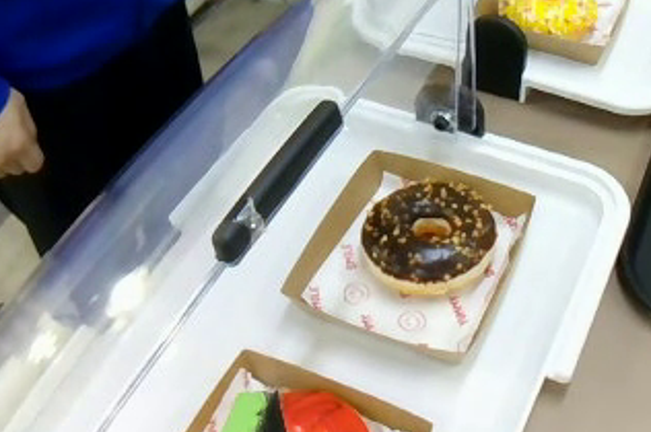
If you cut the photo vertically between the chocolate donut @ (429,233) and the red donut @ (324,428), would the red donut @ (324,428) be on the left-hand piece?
yes
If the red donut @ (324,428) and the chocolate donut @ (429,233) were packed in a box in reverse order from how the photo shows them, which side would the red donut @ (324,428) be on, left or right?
right
